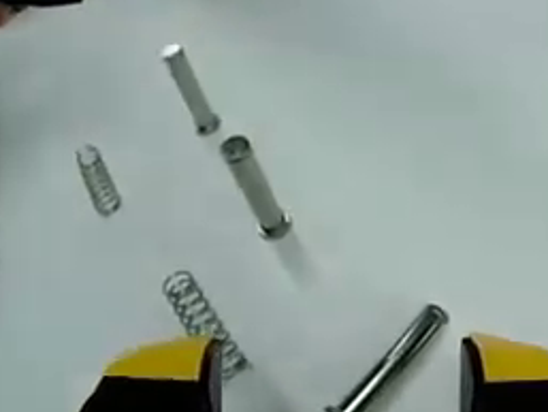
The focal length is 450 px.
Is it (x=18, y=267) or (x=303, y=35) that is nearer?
(x=18, y=267)

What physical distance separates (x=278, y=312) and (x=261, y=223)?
42 millimetres

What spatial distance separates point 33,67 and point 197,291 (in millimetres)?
337

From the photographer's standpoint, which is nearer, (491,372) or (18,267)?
(491,372)

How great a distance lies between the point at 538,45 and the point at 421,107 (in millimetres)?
99

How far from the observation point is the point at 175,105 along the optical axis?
0.965 ft

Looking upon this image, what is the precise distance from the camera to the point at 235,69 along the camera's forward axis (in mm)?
301

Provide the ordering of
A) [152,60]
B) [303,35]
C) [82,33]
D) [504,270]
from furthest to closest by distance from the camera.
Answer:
[82,33] → [152,60] → [303,35] → [504,270]

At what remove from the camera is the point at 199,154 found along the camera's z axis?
0.26 m

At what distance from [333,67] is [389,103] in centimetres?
5.1

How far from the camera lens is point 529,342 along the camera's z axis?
0.15 metres

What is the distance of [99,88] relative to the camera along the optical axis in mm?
336

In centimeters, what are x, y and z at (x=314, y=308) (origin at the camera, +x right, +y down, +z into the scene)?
(1.6, 4.4, 18.9)

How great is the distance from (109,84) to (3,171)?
112 millimetres

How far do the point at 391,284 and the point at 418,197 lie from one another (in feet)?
0.15

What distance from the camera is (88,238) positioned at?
24.6 cm

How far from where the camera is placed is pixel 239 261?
0.21 metres

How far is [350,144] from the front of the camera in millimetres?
235

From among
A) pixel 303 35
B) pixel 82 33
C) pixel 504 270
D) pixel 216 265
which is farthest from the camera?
pixel 82 33

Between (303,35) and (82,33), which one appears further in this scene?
(82,33)

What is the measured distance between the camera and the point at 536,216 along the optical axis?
0.593ft

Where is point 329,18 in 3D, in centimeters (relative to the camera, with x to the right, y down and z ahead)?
(3.9, -13.8, 31.0)

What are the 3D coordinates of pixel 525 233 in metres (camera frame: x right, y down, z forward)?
(0.110, 0.015, 0.178)
